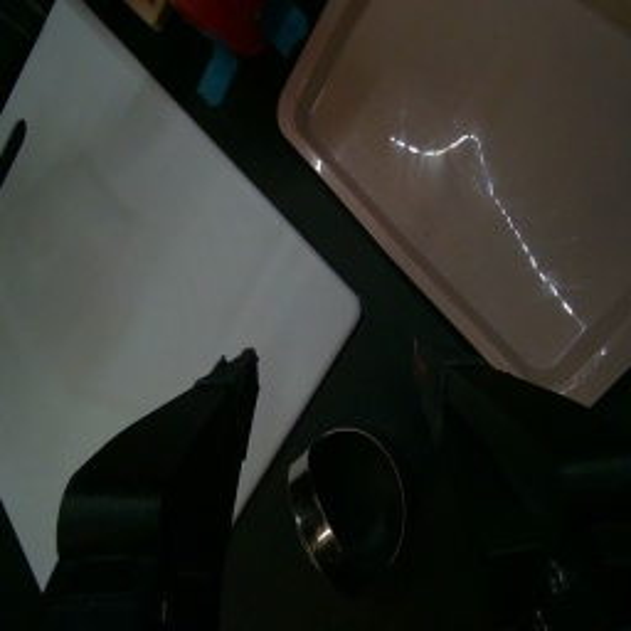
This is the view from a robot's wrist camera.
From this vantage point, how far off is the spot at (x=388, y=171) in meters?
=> It's about 0.218 meters away.
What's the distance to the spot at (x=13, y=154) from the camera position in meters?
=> 0.347 meters or so.
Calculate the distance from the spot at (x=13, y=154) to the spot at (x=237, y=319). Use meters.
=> approx 0.273 meters
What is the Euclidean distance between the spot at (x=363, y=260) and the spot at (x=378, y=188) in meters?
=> Approximately 0.032 meters.
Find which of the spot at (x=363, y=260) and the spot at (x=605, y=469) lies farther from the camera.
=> The spot at (x=363, y=260) is further away.
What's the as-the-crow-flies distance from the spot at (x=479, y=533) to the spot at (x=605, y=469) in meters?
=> Close to 0.041 meters.
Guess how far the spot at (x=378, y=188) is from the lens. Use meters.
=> Looks like 0.219 meters.
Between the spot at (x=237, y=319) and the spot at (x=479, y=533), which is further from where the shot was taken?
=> The farther one is the spot at (x=237, y=319).
